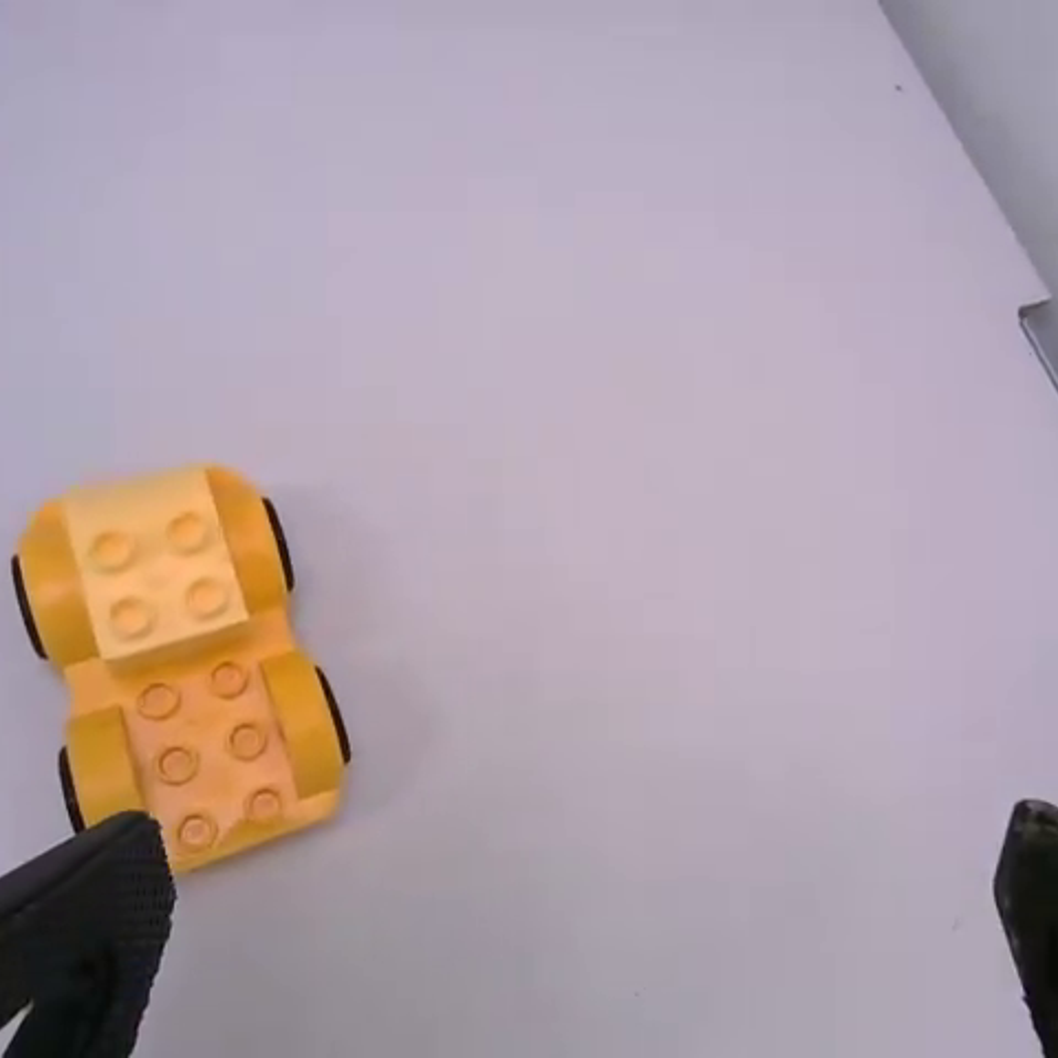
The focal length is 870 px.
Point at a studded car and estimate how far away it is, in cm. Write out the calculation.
Position in the image: (181, 662)
Edge pixels: (135, 479), (229, 856)
Span in the image = √((229 − 135)² + (856 − 479)²) = 389 px
True span ≈ 9.0 cm
Distance = focal length × true span ÷ span in the image = 870 × 9.0 ÷ 389 = 20.1 cm
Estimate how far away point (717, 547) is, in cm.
29.1
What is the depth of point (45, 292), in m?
0.24
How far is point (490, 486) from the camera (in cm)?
27.1
